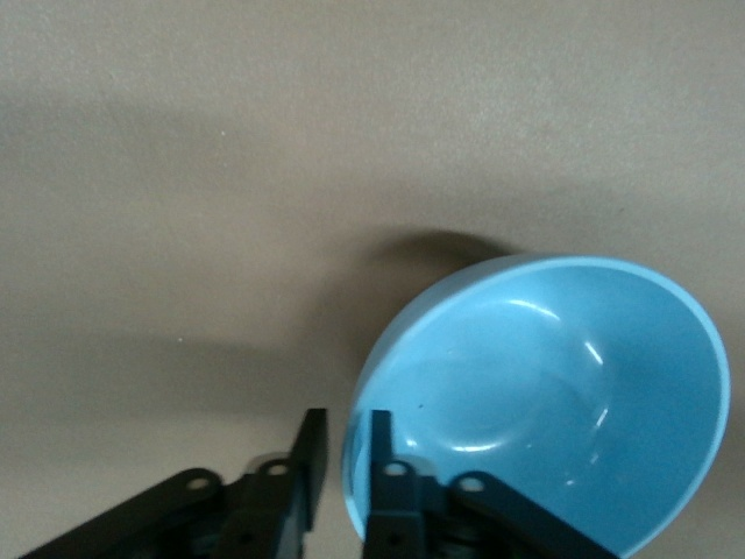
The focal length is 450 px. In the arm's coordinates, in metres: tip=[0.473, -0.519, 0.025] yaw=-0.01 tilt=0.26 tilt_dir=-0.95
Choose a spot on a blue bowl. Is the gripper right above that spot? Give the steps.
Blue bowl: at (567, 377)
Going straight down, the gripper lands at: (347, 455)
Offset right in the image: about 0.092 m
Offset up in the image: about 0.016 m
Image right, in the arm's axes = (cos(yaw), sin(yaw)) = (cos(-0.01), sin(-0.01)) = (1.000, -0.010)
Image up, in the arm's axes = (-sin(yaw), cos(yaw)) = (0.010, 1.000)
Move = offset right * image right + offset up * image up = 0.092 * (1.000, -0.010) + 0.016 * (0.010, 1.000) = (0.092, 0.015) m
Target = tip + move = (0.473, -0.519) + (0.092, 0.015) = (0.565, -0.504) m
Length of the move = sqrt(0.092^2 + 0.015^2) = 0.093 m
Lined up (within 0.02 m)? 0.093 >= 0.02, so no
